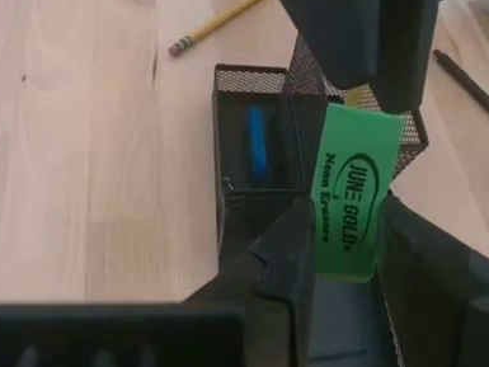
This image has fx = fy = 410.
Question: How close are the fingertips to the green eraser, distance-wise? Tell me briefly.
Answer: Estimated at 1.4 centimeters.

